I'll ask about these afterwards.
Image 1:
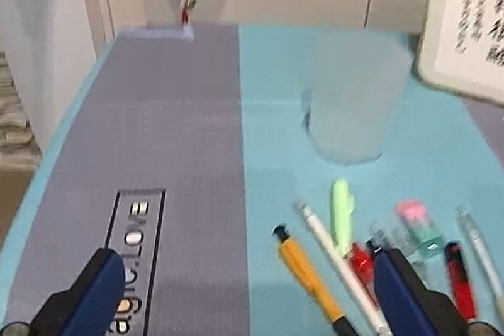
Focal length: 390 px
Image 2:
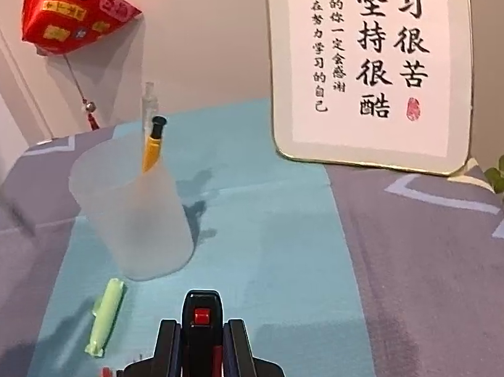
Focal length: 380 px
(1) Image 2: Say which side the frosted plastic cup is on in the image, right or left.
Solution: Left
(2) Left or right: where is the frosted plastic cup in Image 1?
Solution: Right
